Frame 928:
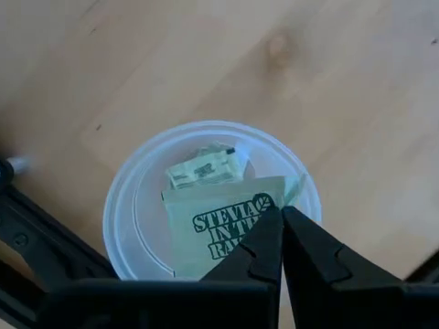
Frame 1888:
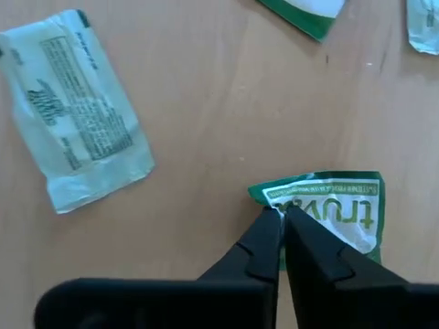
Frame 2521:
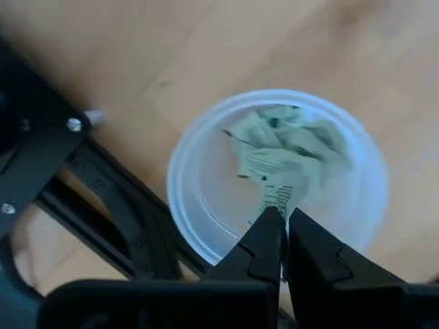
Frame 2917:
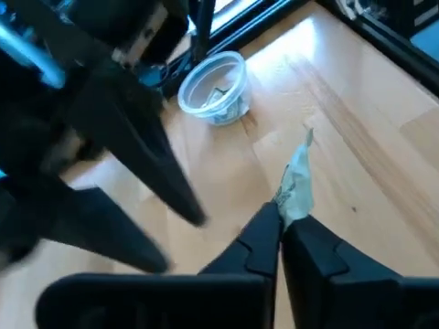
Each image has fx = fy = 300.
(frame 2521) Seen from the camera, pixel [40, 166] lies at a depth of 23.5 cm.
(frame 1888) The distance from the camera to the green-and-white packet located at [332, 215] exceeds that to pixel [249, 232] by 2.5 cm.
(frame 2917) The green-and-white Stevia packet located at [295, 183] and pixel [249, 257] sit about 3.7 cm from each other.
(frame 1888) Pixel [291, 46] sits 11.2 cm from the camera.
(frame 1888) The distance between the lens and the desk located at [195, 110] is 10.7 cm.
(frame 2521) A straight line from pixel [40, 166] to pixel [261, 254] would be 22.3 cm long.
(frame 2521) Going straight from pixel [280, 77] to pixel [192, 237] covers 12.3 cm.
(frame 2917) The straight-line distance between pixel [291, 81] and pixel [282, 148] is 11.1 cm.
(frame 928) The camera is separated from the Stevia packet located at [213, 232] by 11.2 cm.
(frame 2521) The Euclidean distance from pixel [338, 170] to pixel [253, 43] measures 10.4 cm.
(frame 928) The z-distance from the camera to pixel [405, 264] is 25.3 cm.
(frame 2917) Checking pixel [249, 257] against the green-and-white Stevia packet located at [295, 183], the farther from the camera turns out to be the green-and-white Stevia packet located at [295, 183].
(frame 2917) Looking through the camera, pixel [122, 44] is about 14.5 cm away.
